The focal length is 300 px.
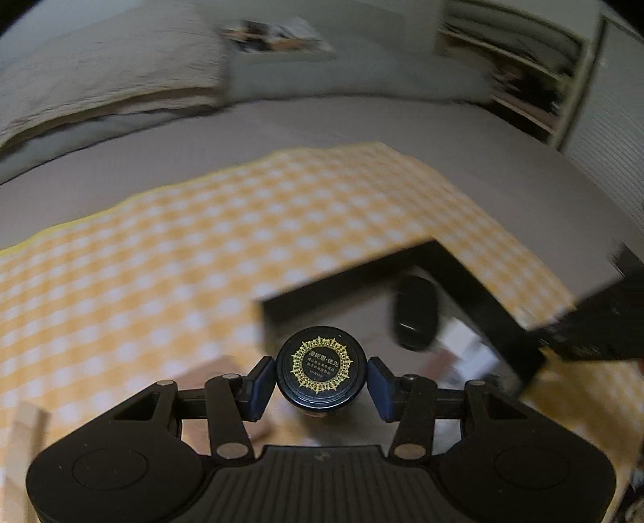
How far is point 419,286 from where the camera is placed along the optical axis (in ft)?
0.974

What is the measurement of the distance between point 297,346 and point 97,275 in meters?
0.294

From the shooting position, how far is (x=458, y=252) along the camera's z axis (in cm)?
39.0

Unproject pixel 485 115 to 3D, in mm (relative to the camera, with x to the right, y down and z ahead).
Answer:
(721, -779, 1003)

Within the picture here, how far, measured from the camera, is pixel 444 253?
285 millimetres

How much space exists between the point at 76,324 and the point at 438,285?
39.7cm

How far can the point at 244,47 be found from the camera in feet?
2.053

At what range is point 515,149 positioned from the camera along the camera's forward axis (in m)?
0.790

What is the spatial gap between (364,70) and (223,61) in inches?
20.20

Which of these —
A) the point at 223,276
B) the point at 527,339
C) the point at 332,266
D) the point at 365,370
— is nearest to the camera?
the point at 365,370

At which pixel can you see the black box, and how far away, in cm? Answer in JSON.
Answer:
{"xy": [350, 278], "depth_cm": 26.3}

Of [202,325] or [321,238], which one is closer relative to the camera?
[202,325]

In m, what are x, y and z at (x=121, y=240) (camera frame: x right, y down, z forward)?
(-0.261, -0.068, 0.325)

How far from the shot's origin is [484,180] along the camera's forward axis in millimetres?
577

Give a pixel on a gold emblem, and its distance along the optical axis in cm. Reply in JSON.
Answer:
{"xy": [321, 365], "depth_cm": 14.2}

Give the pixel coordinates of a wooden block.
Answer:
(24,435)

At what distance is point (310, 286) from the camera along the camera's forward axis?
239 millimetres

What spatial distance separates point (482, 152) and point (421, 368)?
2.403 ft

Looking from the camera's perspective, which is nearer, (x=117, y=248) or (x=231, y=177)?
(x=117, y=248)

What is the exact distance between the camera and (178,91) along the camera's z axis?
528 mm
